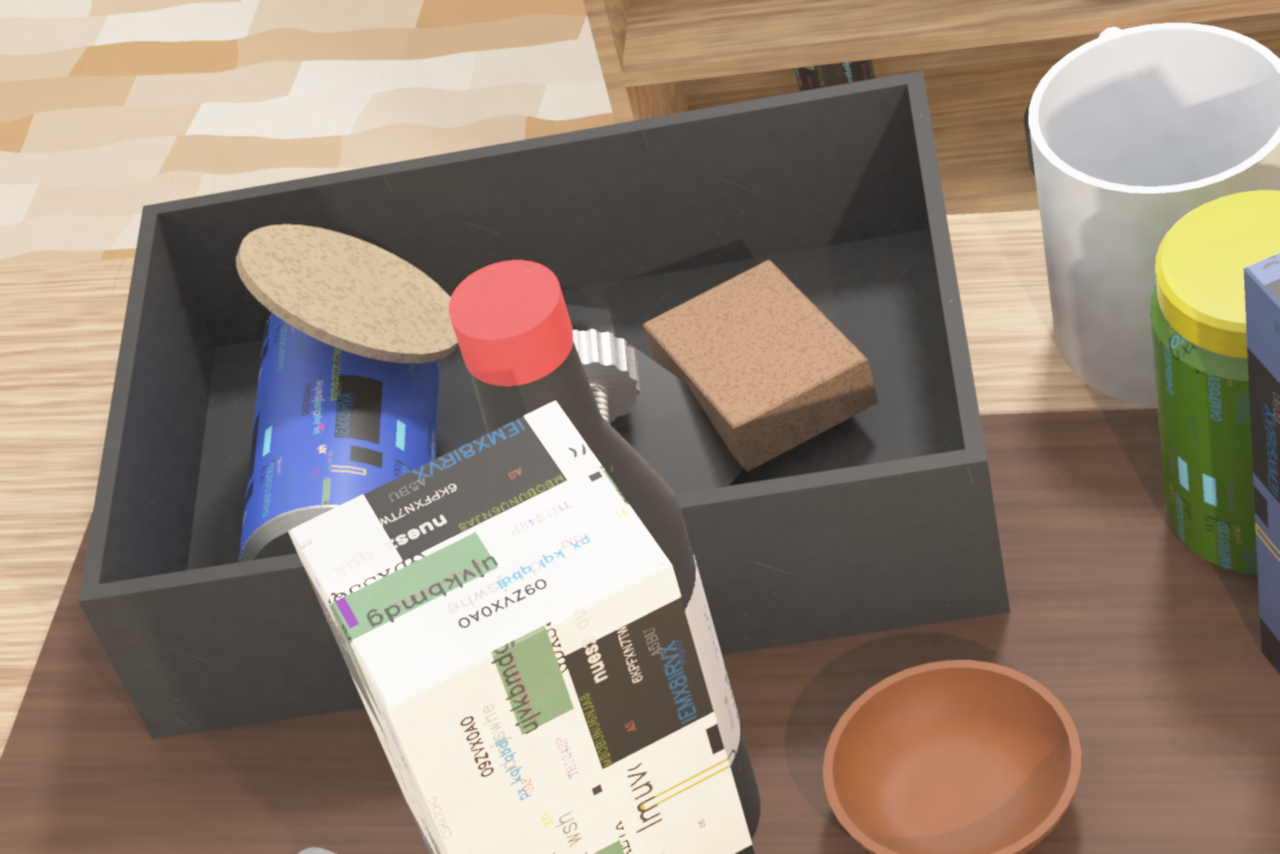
For the coaster seen at (x=347, y=293) and point (x=1227, y=816), which is farther from the camera? The coaster seen at (x=347, y=293)
how far away is the bowl seen at (x=952, y=762) from the camera in this shot 83.8 centimeters
What's the as-the-crow-flies distance from point (x=140, y=670) to the coaster seen at (x=347, y=293)? 15.2 centimeters
The box seen at (x=762, y=363) to the bowl seen at (x=952, y=762), how far? 17.1 centimeters
